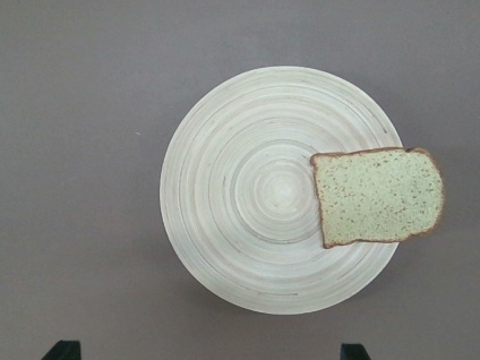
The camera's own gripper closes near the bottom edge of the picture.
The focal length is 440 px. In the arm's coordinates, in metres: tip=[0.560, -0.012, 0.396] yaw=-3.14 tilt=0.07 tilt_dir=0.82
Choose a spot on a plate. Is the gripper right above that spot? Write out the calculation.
Plate: at (248, 193)
Where the gripper would land: (246, 192)
Offset right in the picture ≈ 0.002 m
Offset up in the picture ≈ 0.000 m
Picture right, in the arm's axes = (cos(yaw), sin(yaw)) = (cos(-3.14), sin(-3.14)) = (-1.000, -0.002)
Picture up, in the arm's axes = (-sin(yaw), cos(yaw)) = (0.002, -1.000)
Move = offset right * picture right + offset up * picture up = 0.002 * (-1.000, -0.002) + 0.000 * (0.002, -1.000) = (-0.002, 0.000) m
Target = tip + move = (0.560, -0.012) + (-0.002, 0.000) = (0.558, -0.012) m
Distance to move = sqrt((-0.002)^2 + 0.000^2) = 0.002 m
Lined up (within 0.02 m)? 0.002 < 0.02, so yes
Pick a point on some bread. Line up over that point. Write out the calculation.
Bread: at (378, 196)
Where the gripper would land: (246, 192)
Offset right in the picture ≈ 0.152 m
Offset up in the picture ≈ 0.001 m
Picture right, in the arm's axes = (cos(yaw), sin(yaw)) = (cos(-3.14), sin(-3.14)) = (-1.000, -0.002)
Picture up, in the arm's axes = (-sin(yaw), cos(yaw)) = (0.002, -1.000)
Move = offset right * picture right + offset up * picture up = 0.152 * (-1.000, -0.002) + 0.001 * (0.002, -1.000) = (-0.152, -0.001) m
Target = tip + move = (0.560, -0.012) + (-0.152, -0.001) = (0.408, -0.013) m
Distance to move = sqrt((-0.152)^2 + (-0.001)^2) = 0.152 m
Already lined up (within 0.02 m)? 0.152 >= 0.02, so no
